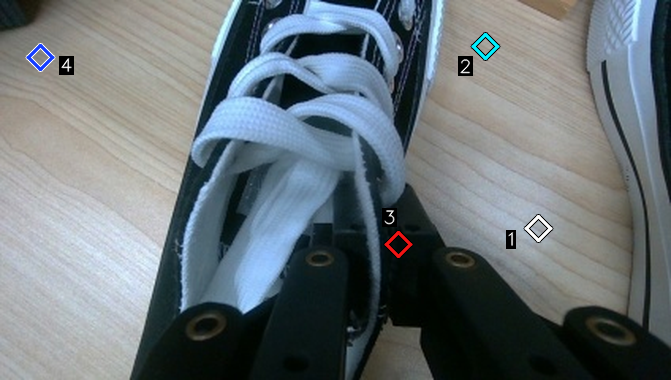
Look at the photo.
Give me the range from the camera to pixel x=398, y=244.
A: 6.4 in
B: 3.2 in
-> B
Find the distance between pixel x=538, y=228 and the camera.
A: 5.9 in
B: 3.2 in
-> A
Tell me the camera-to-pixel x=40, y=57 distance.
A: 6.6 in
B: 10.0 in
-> A
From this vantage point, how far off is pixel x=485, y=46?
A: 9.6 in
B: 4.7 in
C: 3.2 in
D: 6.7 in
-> D
